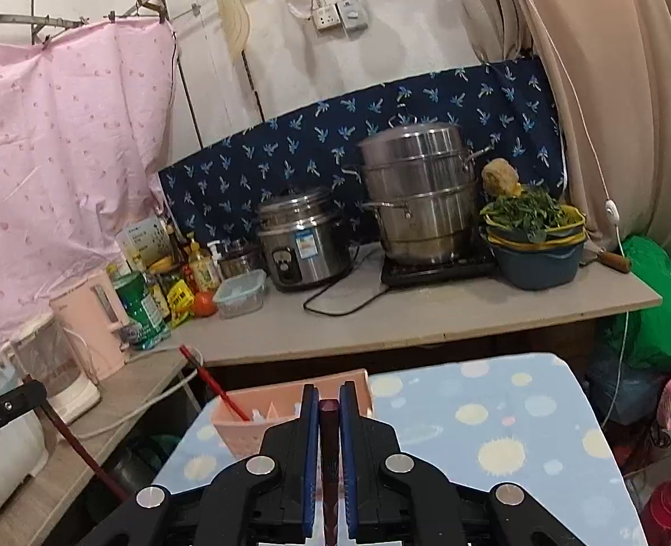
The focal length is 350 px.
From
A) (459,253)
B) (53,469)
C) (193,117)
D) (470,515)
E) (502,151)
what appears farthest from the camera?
(193,117)

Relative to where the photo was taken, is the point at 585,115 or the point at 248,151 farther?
the point at 248,151

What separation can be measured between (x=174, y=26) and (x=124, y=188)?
0.753 m

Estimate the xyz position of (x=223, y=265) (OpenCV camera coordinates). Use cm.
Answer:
(-39.0, -2.9, 120.3)

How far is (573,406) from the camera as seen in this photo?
0.394 meters

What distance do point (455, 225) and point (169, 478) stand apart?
2.563 feet

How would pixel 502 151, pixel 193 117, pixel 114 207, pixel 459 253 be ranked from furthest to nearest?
pixel 193 117, pixel 114 207, pixel 502 151, pixel 459 253

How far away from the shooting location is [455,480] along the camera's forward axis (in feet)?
1.165

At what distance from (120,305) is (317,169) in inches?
29.48

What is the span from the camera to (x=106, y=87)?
93.3 cm

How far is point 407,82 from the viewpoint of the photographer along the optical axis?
39.00 inches

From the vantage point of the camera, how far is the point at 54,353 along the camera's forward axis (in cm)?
71.7

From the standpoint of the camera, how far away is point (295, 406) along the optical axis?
1.336ft

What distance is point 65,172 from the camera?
85.3 centimetres

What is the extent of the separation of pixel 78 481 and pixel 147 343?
1.759 ft

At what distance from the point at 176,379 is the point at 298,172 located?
30.25 inches

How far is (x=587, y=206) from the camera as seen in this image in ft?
2.860

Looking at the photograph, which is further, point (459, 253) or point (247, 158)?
point (247, 158)

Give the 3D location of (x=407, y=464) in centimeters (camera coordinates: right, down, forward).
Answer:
(1.6, 4.2, 6.9)

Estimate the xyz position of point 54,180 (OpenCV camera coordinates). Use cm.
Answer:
(-84.1, -30.5, 79.9)

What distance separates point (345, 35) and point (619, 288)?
1152 mm

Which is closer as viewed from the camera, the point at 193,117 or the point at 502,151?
the point at 502,151

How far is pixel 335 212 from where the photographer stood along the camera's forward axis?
0.999 meters
